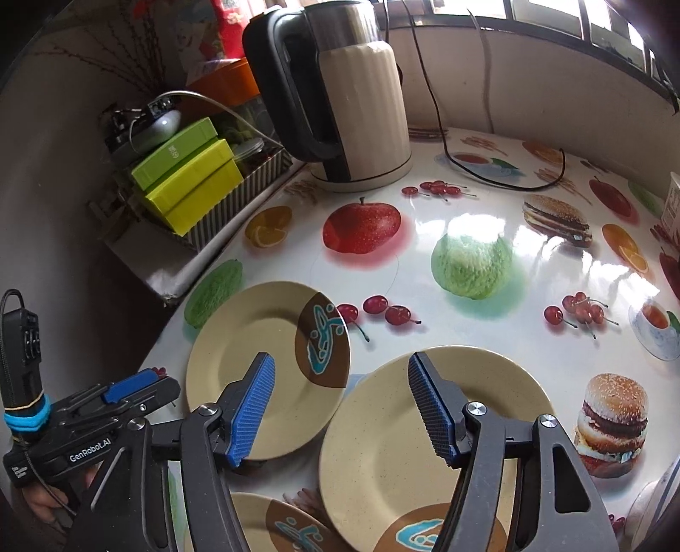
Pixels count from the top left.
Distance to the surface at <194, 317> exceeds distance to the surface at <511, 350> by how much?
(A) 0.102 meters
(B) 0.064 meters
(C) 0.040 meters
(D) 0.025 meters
A
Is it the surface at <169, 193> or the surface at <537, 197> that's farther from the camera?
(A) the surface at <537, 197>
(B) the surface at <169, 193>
B
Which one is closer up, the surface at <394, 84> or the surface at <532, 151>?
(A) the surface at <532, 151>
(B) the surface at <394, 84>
B
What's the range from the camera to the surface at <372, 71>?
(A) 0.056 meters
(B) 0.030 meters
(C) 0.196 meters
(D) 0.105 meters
C
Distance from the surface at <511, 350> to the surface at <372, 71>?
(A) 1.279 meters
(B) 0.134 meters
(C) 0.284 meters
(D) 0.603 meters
C
